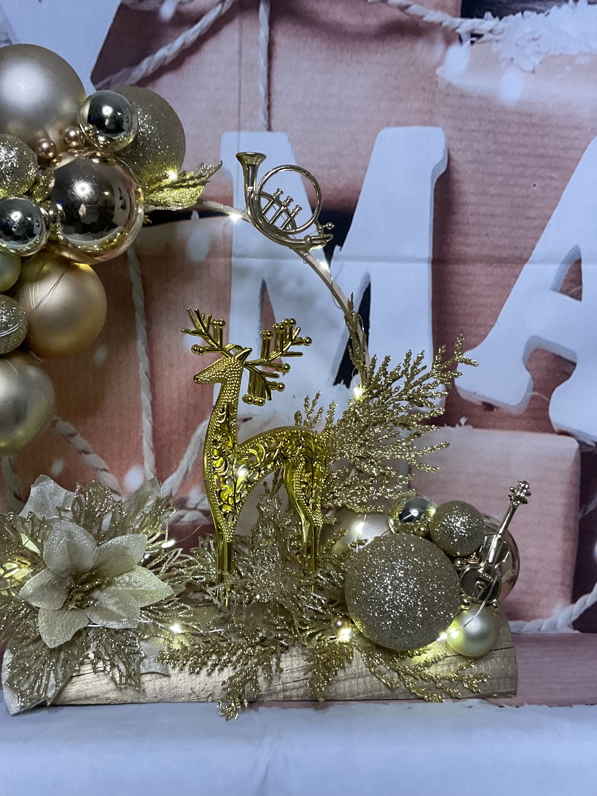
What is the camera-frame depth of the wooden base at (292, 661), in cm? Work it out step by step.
Opposite edges: (83, 667), (517, 658)
Actual size across the line of sight ~ 24.7 cm
Apparent size = sqrt((517 - 83)**2 + (667 - 658)**2) = 434 px
Focal length ~ 890 px
Depth = focal length * actual size / apparent size = 890 * 24.7 / 434 = 50.7 cm
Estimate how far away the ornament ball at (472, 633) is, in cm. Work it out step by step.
Opposite edges: (472, 603), (472, 657)
Actual size across the line of sight ~ 2.9 cm
Apparent size = 657 - 603 = 54 px
Depth = focal length * actual size / apparent size = 890 * 2.9 / 54 = 47.8 cm
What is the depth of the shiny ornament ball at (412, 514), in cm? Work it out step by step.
Opposite edges: (412, 490), (397, 533)
Actual size across the line of sight ~ 2.7 cm
Apparent size = sqrt((412 - 397)**2 + (533 - 490)**2) = 46 px
Depth = focal length * actual size / apparent size = 890 * 2.7 / 46 = 52.2 cm
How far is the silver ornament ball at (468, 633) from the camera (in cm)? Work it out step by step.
Opposite edges: (445, 632), (498, 632)
Actual size across the line of sight ~ 2.9 cm
Apparent size = 498 - 445 = 53 px
Depth = focal length * actual size / apparent size = 890 * 2.9 / 53 = 48.7 cm
